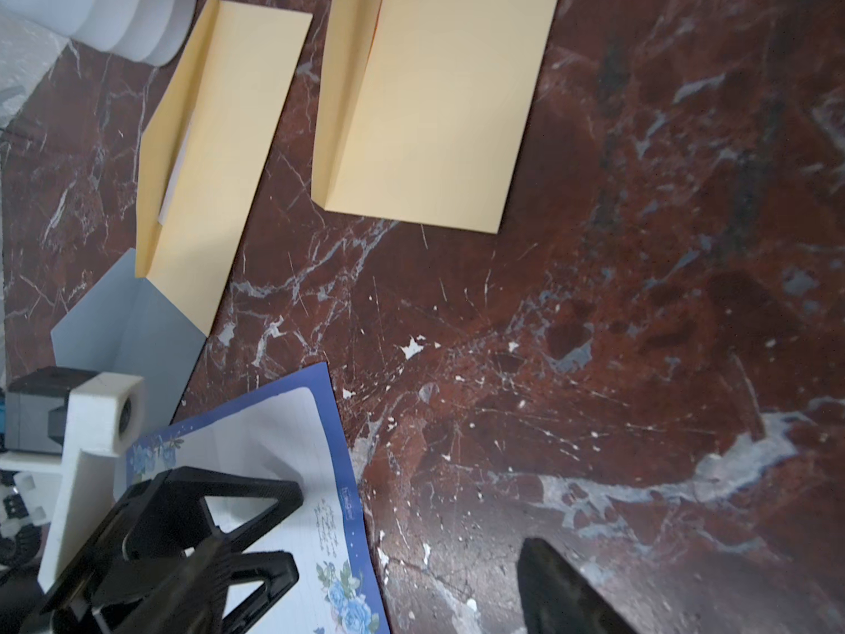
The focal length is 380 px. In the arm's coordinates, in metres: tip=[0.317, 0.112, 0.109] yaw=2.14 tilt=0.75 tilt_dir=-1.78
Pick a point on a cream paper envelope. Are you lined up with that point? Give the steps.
Cream paper envelope: at (232, 78)
Spot straight below the gripper: (492, 461)
Error right in the picture ≈ -0.192 m
Error up in the picture ≈ 0.239 m
Picture right, in the arm's axes = (cos(yaw), sin(yaw)) = (cos(2.14), sin(2.14)) = (-0.539, 0.842)
Picture up, in the arm's axes = (-sin(yaw), cos(yaw)) = (-0.842, -0.539)
Move = error right · picture right + error up · picture up = -0.192 · (-0.539, 0.842) + 0.239 · (-0.842, -0.539) = (-0.098, -0.290) m
Goal = tip + move = (0.317, 0.112) + (-0.098, -0.290) = (0.219, -0.178) m
Length of the move = √((-0.098)² + (-0.290)²) = 0.306 m
Lined up (within 0.02 m)? 0.306 ≥ 0.02, so no
